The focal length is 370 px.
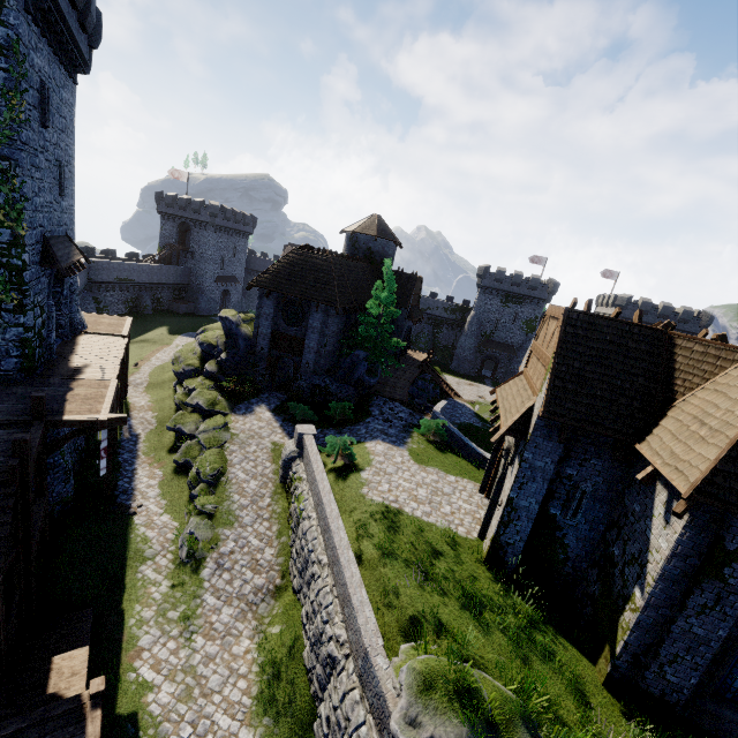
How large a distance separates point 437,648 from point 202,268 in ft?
202

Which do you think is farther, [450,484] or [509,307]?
[509,307]

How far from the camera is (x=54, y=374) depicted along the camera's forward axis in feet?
54.0

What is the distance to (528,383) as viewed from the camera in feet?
46.9

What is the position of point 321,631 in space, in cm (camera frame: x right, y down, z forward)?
(-145, 794, 1117)

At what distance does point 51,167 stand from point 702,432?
2563 centimetres

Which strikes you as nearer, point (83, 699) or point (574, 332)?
point (83, 699)

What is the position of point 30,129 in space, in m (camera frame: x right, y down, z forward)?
(-12.54, -8.87, 13.67)

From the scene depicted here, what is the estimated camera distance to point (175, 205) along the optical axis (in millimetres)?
57406

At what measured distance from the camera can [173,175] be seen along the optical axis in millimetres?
55531

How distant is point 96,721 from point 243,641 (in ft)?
18.8

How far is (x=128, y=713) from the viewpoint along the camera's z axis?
10.5 metres

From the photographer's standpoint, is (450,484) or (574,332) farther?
(450,484)

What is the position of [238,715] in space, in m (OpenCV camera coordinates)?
(-3.92, 10.39, 11.06)

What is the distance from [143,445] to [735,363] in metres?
27.4

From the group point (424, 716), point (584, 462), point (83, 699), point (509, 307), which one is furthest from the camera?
point (509, 307)

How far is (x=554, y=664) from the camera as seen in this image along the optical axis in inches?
391

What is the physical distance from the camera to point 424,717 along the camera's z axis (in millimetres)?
7609

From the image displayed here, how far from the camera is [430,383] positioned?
114ft

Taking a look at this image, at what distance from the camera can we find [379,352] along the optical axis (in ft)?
92.6

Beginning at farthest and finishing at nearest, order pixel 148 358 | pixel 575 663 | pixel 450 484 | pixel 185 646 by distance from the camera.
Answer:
pixel 148 358 → pixel 450 484 → pixel 185 646 → pixel 575 663

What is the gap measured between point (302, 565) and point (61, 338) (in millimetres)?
18313

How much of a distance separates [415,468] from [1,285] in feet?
61.0
